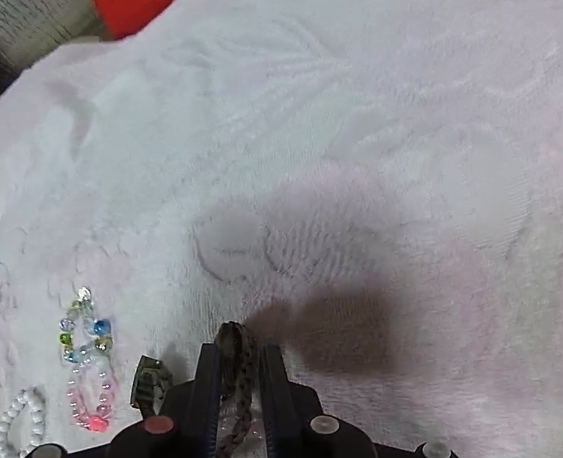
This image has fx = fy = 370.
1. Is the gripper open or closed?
Nearly closed, around an item.
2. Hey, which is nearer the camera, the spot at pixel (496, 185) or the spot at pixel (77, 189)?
Closer: the spot at pixel (496, 185)
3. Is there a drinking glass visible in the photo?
No, there is no drinking glass visible.
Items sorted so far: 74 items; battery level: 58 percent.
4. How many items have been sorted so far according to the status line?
According to the status line, 74 items have been sorted so far.
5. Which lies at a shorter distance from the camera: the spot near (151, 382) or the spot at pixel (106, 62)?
It's the spot near (151, 382).
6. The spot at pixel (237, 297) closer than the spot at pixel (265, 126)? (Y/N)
Y.
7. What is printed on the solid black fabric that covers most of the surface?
The fabric is white, not black.
